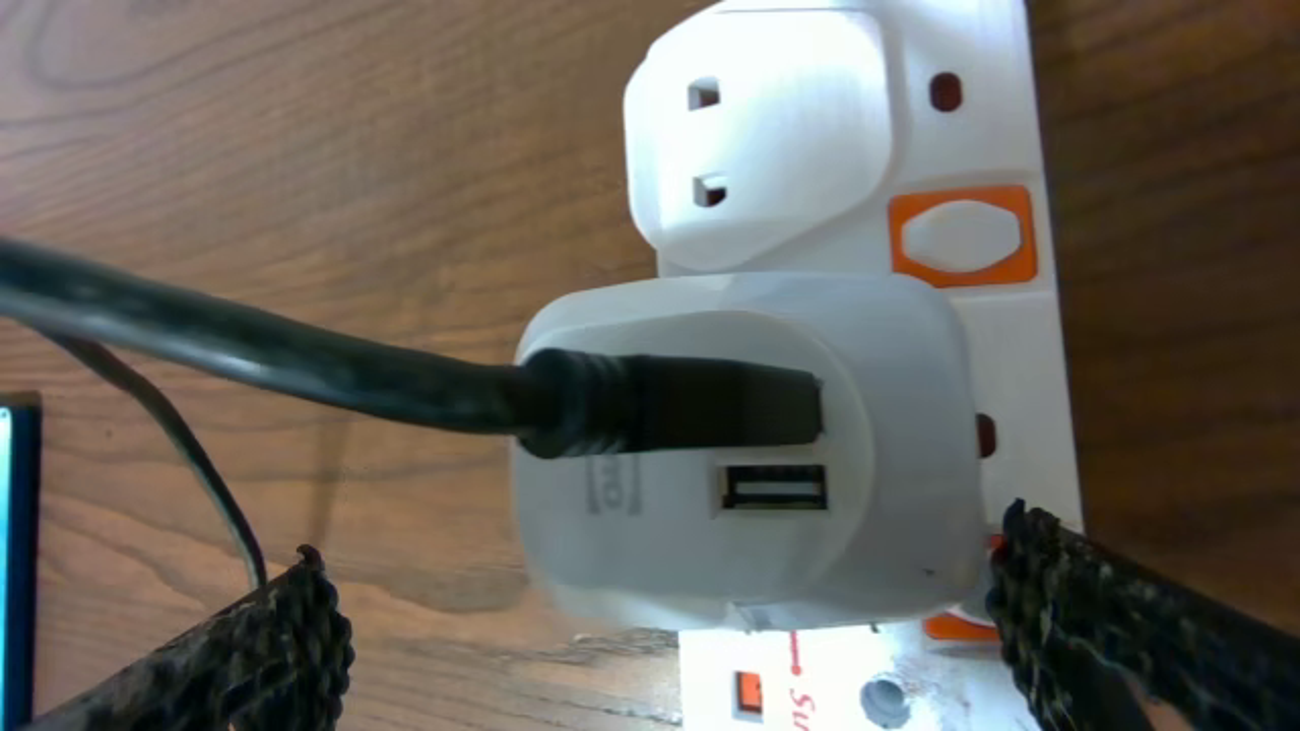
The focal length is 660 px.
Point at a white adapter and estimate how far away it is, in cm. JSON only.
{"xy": [819, 535], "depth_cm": 7.7}
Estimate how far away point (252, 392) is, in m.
0.224
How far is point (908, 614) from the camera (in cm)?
7.9
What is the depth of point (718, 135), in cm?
11.4
